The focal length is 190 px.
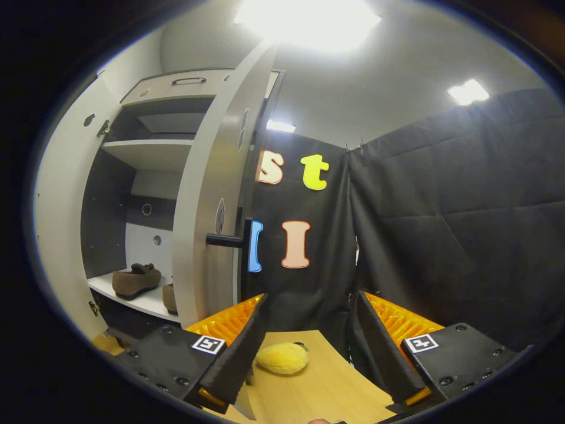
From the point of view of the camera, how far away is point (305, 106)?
4.444 ft

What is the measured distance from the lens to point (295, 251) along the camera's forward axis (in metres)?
1.089

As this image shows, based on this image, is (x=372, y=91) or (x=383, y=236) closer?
(x=383, y=236)

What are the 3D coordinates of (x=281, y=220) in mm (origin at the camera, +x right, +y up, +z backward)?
(-9, -56, -1091)

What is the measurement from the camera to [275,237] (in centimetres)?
106.7

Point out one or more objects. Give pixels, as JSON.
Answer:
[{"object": "yellow plush toy", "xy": [284, 358]}]

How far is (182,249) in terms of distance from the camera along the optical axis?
0.098 metres

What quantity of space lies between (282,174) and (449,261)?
1029mm

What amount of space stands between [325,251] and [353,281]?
10.80 inches

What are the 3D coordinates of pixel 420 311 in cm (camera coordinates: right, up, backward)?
(55.6, -48.2, -52.1)

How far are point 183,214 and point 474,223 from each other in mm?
809

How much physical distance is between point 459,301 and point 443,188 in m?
0.541

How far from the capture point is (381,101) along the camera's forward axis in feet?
3.891

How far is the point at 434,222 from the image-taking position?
586 millimetres

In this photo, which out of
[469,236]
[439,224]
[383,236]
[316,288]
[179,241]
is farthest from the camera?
[316,288]

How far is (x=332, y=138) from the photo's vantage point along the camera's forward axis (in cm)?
128.6

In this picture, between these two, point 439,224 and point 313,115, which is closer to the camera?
point 439,224

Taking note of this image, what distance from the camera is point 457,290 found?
1.327 ft
